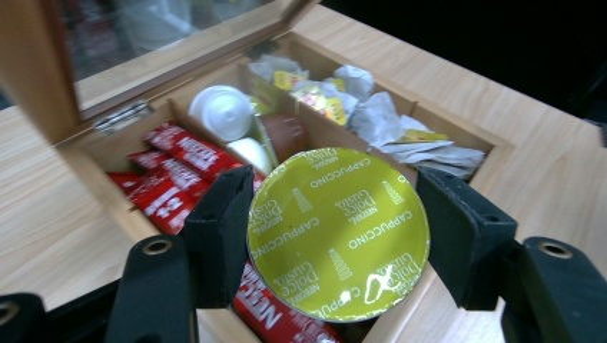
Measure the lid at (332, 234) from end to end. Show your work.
Real size ~ 4.6 cm
Edge pixels: (248, 234), (428, 234)
Apparent size = 428 - 248 = 180 px
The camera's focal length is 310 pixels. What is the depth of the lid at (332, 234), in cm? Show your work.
Distance from the camera = focal length * real size / apparent size = 310 * 4.6 / 180 = 7.9 cm
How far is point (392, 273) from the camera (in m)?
0.074
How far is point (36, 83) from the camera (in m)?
0.120
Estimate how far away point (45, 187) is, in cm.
26.7
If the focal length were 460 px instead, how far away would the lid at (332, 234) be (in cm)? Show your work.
Distance from the camera = focal length * real size / apparent size = 460 * 4.6 / 180 = 11.8 cm
